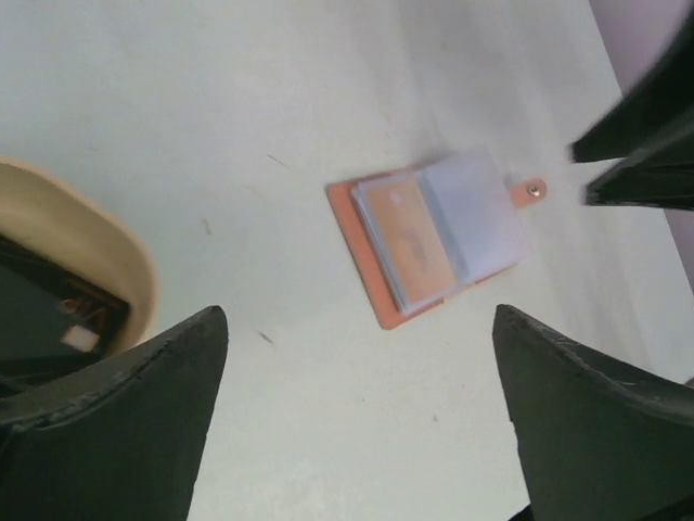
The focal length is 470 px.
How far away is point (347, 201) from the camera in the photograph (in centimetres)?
32.1

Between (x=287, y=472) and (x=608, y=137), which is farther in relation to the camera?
(x=608, y=137)

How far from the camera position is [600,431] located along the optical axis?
0.268 feet

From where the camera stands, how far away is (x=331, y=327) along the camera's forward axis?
0.956ft

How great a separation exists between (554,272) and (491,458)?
193 millimetres

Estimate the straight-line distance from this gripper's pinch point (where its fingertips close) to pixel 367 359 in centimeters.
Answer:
15.7

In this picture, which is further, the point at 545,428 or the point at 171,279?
the point at 171,279

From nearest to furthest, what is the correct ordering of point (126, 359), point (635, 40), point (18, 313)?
1. point (126, 359)
2. point (18, 313)
3. point (635, 40)

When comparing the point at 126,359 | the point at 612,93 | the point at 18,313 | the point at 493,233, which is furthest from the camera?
the point at 612,93

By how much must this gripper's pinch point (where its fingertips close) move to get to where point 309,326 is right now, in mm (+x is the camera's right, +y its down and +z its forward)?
(-27, 21, 134)

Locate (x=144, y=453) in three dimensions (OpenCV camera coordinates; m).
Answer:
(-0.041, 0.039, 0.095)

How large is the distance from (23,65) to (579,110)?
1.838 ft

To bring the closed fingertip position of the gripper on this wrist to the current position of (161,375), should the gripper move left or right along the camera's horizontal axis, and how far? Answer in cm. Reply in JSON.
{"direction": "left", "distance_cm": 4.5}

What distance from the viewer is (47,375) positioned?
7.49 inches

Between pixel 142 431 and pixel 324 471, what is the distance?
0.192m

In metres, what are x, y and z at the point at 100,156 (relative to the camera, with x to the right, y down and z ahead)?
(-0.127, -0.054, 0.245)

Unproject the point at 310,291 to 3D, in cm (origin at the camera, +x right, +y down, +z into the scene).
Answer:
(-2.2, 1.9, 29.1)

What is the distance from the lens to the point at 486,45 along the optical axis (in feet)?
1.577

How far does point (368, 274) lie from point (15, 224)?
193 mm

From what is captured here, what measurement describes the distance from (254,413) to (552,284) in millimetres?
309

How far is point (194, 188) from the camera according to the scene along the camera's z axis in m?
0.268

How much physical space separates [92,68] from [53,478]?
0.815 ft

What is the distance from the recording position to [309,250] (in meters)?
0.298

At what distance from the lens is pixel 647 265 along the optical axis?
0.552 meters

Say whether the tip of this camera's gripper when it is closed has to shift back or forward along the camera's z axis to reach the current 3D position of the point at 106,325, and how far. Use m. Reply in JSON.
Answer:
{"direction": "forward", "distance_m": 0.064}

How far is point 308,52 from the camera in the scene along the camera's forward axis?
1.125 ft

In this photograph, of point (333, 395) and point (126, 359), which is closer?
point (126, 359)
